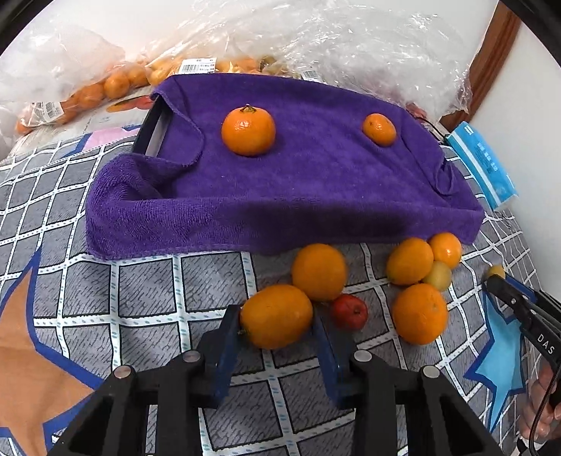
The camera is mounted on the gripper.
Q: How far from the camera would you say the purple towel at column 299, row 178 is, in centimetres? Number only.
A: 18.6
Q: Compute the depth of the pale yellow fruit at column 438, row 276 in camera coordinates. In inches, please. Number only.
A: 5.7
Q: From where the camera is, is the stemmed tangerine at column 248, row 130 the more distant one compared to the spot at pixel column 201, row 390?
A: yes
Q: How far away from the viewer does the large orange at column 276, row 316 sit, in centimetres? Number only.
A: 10.1
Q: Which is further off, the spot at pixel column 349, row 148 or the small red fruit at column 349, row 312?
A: spot at pixel column 349, row 148
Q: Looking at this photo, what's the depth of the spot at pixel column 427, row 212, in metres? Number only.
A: 0.157
